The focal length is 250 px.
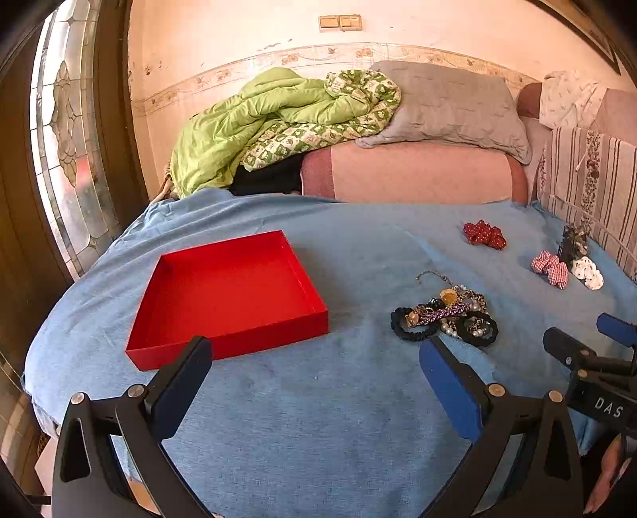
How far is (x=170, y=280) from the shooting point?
371mm

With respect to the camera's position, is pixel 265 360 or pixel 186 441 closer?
pixel 186 441

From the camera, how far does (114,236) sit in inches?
33.02

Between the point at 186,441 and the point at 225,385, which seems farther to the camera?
the point at 225,385

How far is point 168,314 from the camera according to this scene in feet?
0.983

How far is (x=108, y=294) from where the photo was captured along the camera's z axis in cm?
33.6

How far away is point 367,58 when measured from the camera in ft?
2.268

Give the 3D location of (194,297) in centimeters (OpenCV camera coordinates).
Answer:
(-18.4, 4.7, 33.3)

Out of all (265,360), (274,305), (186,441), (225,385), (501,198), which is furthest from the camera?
(501,198)

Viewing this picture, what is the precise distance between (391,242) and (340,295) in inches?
7.32

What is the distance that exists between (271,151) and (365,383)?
70.2 cm

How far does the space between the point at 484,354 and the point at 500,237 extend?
1.049 feet

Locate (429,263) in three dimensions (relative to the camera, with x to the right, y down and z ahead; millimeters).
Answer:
(188, -4, 380)

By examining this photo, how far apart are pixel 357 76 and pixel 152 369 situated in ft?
2.849

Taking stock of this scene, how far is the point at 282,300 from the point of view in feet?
1.070

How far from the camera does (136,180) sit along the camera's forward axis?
3.027 feet

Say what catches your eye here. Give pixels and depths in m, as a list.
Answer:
- empty red tray (227, 295): 0.338 m

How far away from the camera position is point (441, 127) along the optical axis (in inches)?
23.56
